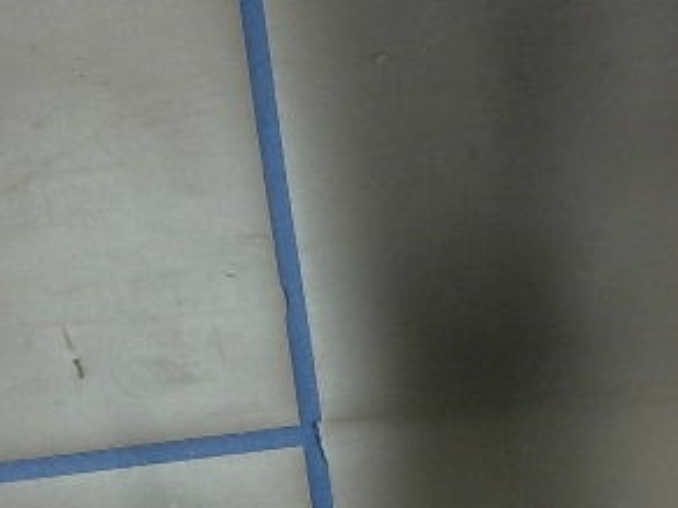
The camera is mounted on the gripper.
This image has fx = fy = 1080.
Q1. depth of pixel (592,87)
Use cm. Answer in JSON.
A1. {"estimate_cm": 46.1}

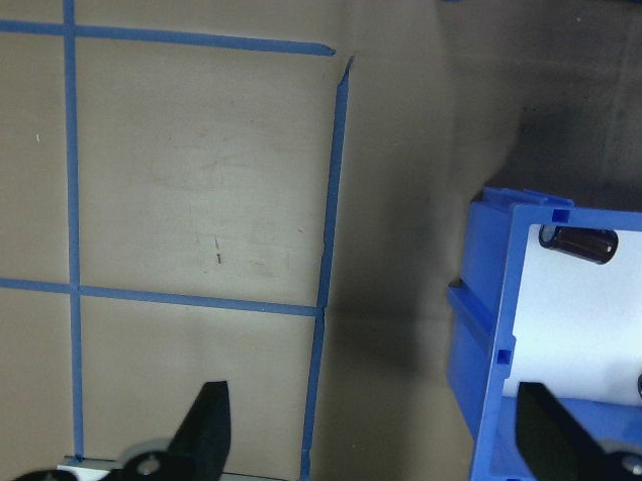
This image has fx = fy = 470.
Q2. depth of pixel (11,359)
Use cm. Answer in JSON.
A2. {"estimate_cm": 47.5}

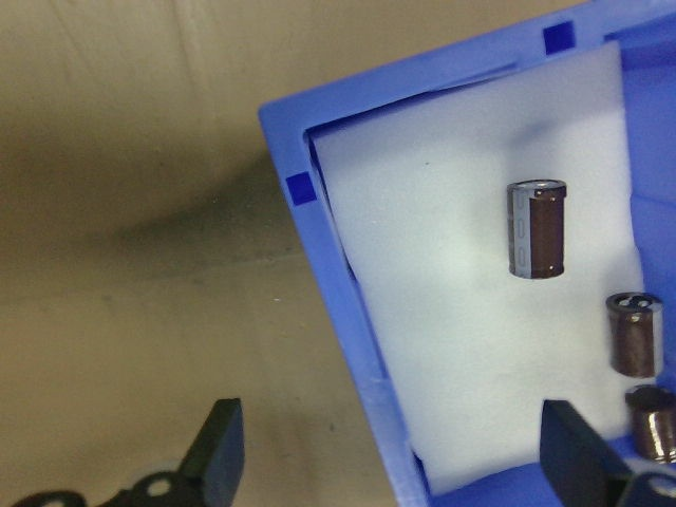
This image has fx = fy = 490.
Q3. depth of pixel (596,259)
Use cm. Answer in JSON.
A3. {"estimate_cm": 29.8}

